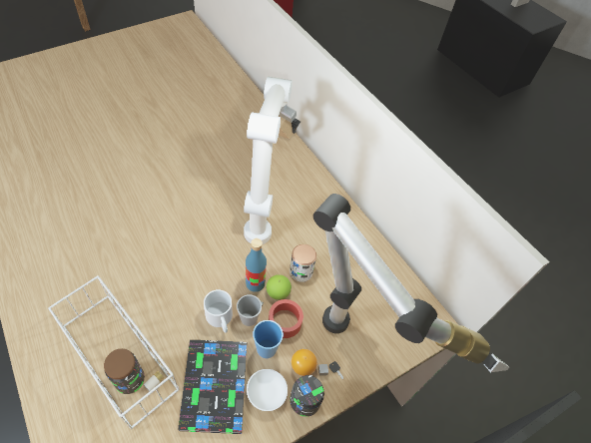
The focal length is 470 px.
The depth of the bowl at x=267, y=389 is 1.3 m.
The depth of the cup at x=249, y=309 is 1.4 m.
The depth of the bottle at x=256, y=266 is 1.3 m.
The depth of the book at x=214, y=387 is 1.2 m.
